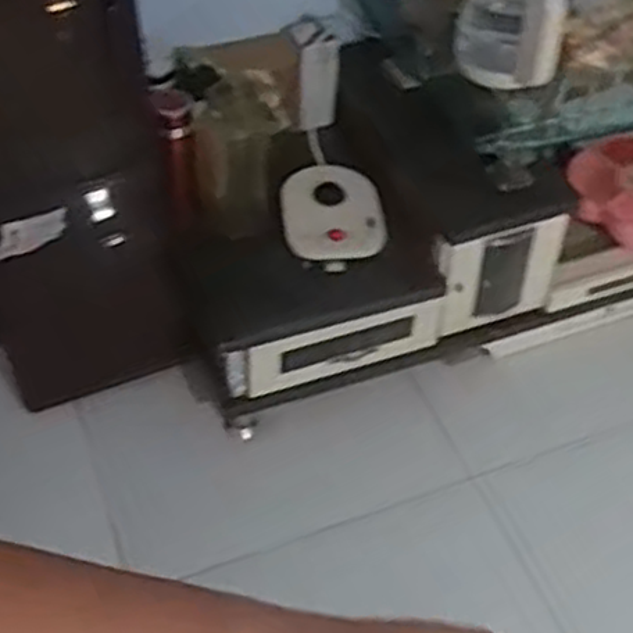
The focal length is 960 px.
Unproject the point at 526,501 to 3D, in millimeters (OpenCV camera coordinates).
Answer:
(353, 312, 1651)

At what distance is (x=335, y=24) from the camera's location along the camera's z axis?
5.616ft

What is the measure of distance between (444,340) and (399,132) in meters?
0.38

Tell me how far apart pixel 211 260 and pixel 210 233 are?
4.7 cm

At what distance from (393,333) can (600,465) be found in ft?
1.39

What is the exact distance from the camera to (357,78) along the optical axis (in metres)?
1.74

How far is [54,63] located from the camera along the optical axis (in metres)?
1.33

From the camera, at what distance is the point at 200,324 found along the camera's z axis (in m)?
1.66

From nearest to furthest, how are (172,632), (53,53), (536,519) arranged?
(172,632) → (53,53) → (536,519)

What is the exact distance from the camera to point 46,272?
168.6cm

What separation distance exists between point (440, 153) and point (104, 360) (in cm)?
69.9

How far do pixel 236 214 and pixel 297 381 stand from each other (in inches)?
11.65

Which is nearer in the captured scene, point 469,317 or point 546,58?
point 546,58

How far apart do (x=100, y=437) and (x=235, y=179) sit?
0.54m

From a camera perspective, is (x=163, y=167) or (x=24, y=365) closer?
(x=163, y=167)

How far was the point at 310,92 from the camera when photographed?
1719mm

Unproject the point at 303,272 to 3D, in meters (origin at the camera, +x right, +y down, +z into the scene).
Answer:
(-0.023, -0.072, 1.583)

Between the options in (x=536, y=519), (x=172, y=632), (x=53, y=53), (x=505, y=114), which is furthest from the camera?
(x=536, y=519)

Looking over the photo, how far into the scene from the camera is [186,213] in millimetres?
1593

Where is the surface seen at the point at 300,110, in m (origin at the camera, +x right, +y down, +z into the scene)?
(-0.030, -0.375, 1.741)

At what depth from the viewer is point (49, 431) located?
1738 millimetres

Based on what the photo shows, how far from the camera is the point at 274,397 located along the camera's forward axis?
5.331 ft

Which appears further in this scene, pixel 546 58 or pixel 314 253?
pixel 314 253
